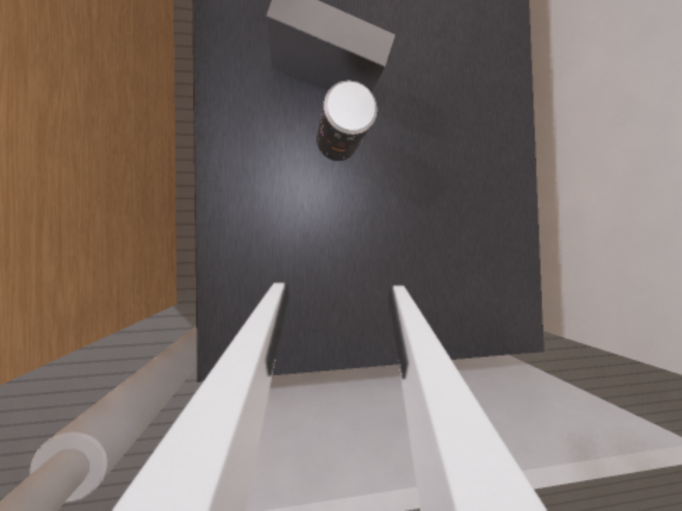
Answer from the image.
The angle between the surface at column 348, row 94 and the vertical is 90°.
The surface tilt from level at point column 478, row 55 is 0°.
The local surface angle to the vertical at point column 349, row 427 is 0°.
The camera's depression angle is 81°.
